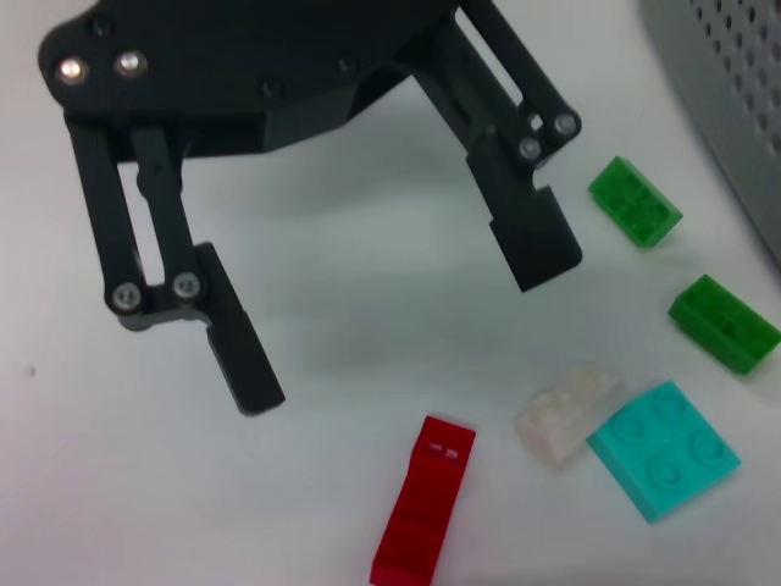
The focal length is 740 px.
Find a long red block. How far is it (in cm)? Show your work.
Position in the image: (426, 501)
Edge pixels: (396, 498), (450, 515)
Span in pixels = √((450 - 396)² + (515 - 498)²) = 57 px
Real span ≈ 1.5 cm
Depth = focal length × real span / span in pixels = 740 × 1.5 / 57 = 19.5 cm
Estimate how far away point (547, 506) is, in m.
0.21
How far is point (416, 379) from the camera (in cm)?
23.3
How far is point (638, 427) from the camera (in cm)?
21.6
